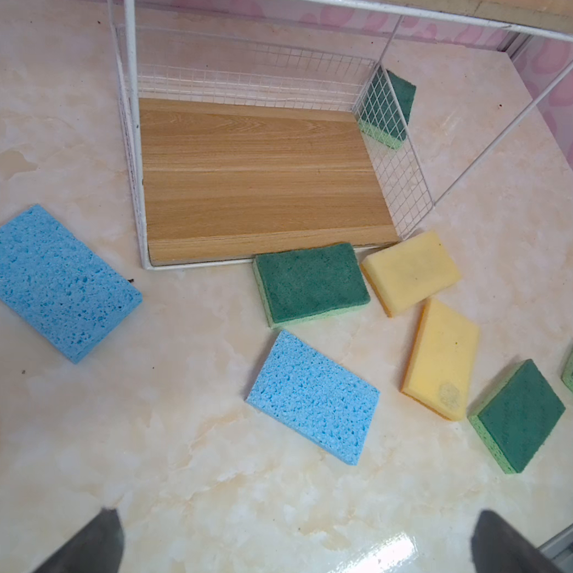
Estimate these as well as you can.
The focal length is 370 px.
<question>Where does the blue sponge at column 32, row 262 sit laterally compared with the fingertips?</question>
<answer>22.2 centimetres left</answer>
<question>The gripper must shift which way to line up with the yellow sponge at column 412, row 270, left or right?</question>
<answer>right</answer>
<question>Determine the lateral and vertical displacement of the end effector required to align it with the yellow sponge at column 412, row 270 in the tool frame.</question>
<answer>13.7 centimetres right / 6.0 centimetres down</answer>
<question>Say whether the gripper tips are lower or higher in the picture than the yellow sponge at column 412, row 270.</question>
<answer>lower</answer>
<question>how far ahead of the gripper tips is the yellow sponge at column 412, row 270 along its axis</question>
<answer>about 35.1 centimetres</answer>
